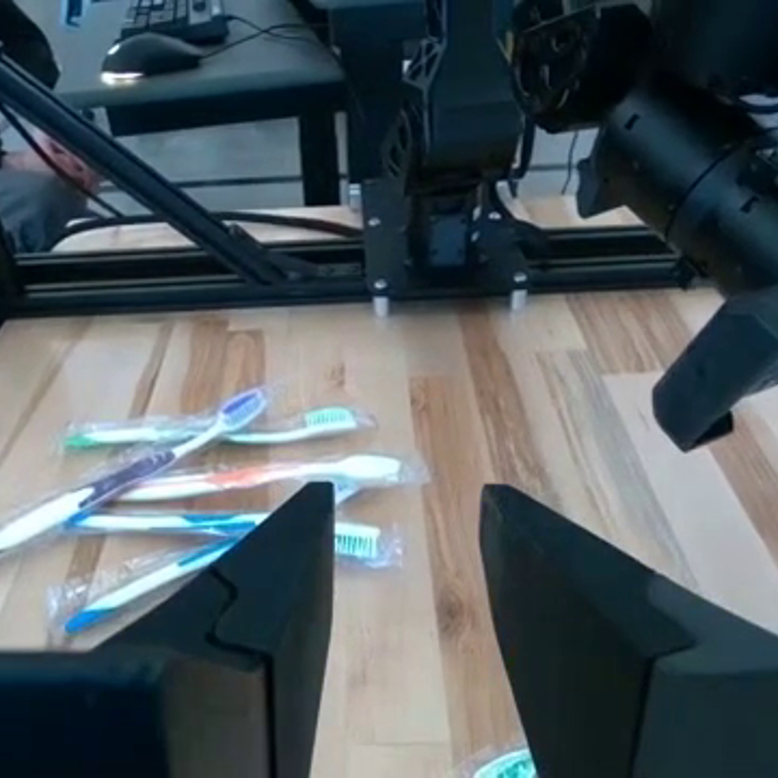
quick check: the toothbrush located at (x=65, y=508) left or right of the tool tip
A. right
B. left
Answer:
B
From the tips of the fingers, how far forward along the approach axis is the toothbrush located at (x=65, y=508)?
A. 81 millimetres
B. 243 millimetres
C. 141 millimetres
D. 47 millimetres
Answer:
B
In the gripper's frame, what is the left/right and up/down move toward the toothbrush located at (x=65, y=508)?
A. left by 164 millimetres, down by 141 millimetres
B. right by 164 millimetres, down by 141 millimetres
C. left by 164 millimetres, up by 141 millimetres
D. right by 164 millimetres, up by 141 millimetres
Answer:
A
